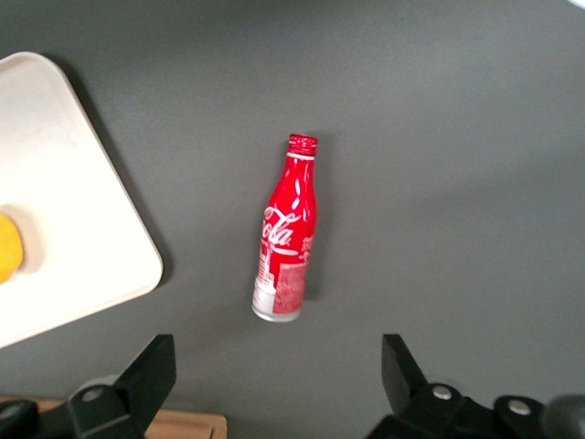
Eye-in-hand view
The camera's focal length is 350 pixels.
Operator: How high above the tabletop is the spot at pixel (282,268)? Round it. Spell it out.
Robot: five centimetres
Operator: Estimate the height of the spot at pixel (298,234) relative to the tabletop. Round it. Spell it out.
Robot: five centimetres
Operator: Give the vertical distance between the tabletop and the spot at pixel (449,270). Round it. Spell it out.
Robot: zero centimetres
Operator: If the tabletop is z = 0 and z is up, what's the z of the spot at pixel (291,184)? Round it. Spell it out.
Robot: four centimetres
